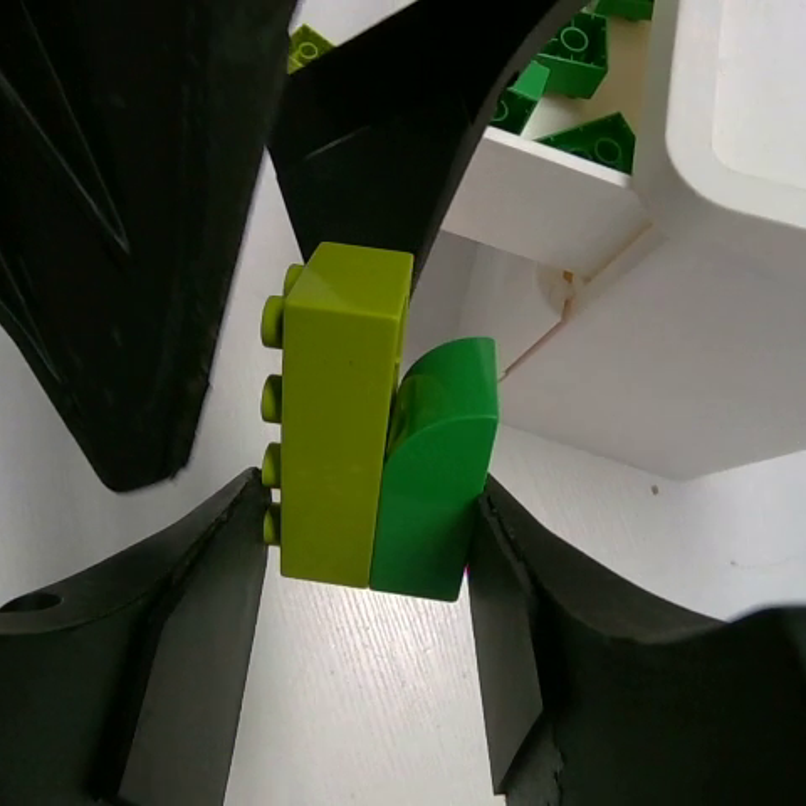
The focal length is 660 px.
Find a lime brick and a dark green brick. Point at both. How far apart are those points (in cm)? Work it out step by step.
Lime brick: at (343, 412), depth ≈ 11.4 cm
Dark green brick: at (439, 462), depth ≈ 12.0 cm
Offset in the image plane ≈ 1.9 cm
Depth offset = 12.0 − 11.4 = 0.6 cm
Total distance = √(offset in the image plane² + depth offset²) = √(1.9² + 0.6²) = 2.0 cm
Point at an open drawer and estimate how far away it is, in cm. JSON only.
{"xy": [548, 177], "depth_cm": 23.1}
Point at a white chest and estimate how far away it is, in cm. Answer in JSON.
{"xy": [766, 252], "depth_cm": 21.3}
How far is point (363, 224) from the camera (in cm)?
16.8
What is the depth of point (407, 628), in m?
0.393
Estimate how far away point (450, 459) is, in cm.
11.9
